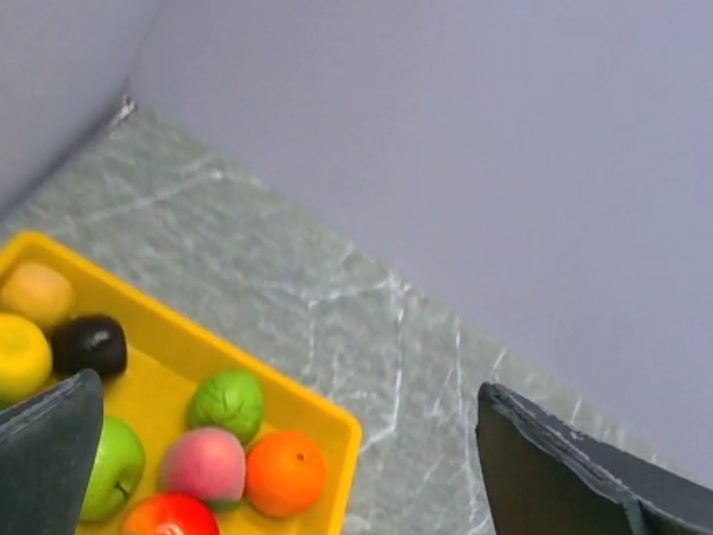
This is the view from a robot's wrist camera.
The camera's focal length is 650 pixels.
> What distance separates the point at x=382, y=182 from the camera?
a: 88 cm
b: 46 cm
a
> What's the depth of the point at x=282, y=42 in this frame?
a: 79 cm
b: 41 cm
a
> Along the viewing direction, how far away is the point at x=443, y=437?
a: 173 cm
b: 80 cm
b
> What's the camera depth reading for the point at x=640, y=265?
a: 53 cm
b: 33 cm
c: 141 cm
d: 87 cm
d
